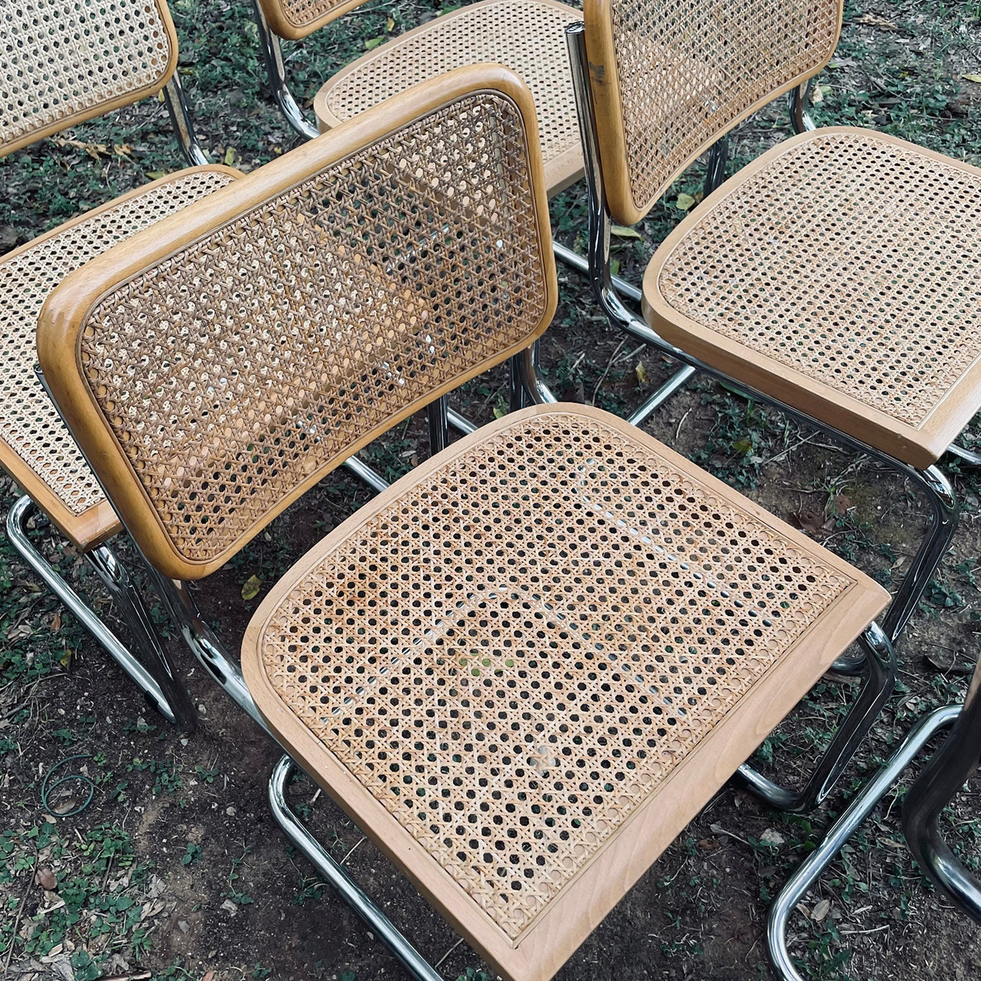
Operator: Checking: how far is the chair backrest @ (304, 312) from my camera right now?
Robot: Roughly 102.5 centimetres from the viewpoint.
